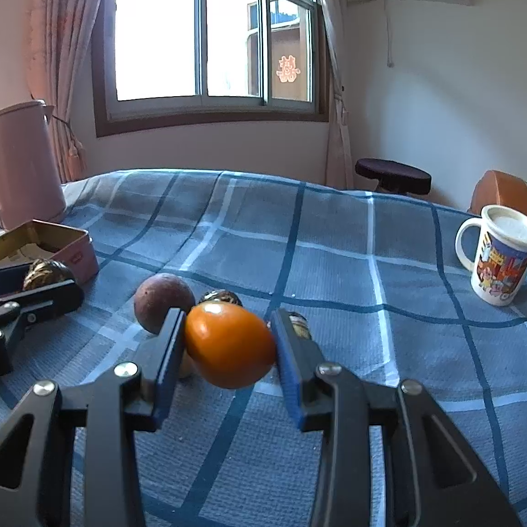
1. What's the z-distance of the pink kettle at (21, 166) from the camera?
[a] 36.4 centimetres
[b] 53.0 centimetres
a
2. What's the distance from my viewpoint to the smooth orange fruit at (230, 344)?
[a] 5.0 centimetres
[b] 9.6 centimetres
b
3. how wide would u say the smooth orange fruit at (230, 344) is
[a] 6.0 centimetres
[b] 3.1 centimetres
b
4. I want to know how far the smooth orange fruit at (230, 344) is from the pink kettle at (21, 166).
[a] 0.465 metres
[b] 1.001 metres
a
